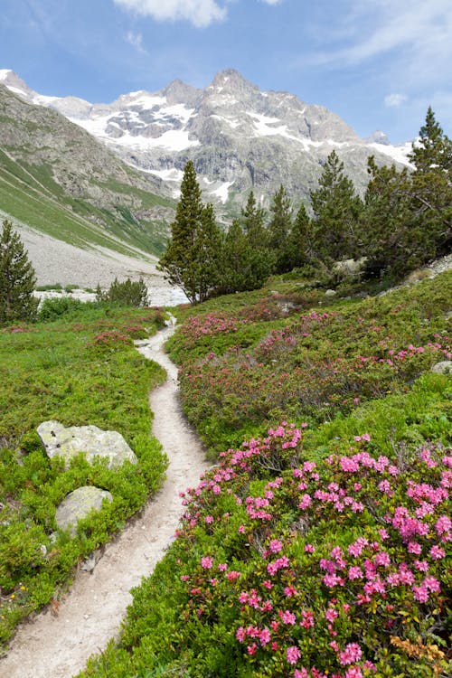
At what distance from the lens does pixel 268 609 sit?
3.69m

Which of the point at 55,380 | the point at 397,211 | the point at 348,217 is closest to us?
the point at 55,380

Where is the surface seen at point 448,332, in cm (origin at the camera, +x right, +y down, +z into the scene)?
(694, -21, 997)

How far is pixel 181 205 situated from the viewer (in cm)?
3672

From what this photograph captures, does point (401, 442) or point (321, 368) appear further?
point (321, 368)

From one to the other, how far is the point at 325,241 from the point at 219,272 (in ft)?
38.9

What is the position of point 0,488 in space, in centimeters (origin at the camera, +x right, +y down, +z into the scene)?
(-559, 371, 793)

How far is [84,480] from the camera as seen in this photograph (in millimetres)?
8219

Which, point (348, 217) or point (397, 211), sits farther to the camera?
point (348, 217)

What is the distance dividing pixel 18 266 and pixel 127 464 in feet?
101

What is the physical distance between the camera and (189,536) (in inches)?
238

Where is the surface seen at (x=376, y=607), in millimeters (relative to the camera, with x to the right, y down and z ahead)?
(1495, 2670, 3178)

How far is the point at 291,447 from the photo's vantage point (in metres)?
6.83

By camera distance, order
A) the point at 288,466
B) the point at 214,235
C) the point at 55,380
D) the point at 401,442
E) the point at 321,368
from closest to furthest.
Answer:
the point at 401,442 → the point at 288,466 → the point at 321,368 → the point at 55,380 → the point at 214,235

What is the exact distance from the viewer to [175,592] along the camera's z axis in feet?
17.0

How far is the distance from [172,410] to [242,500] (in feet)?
25.6

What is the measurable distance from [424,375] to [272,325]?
38.8 feet

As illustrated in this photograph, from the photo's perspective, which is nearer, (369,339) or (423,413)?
(423,413)

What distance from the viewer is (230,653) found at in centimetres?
403

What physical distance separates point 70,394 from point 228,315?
13930mm

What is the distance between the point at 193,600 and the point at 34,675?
9.68ft

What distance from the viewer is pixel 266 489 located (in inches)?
217

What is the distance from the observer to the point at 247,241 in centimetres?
3731
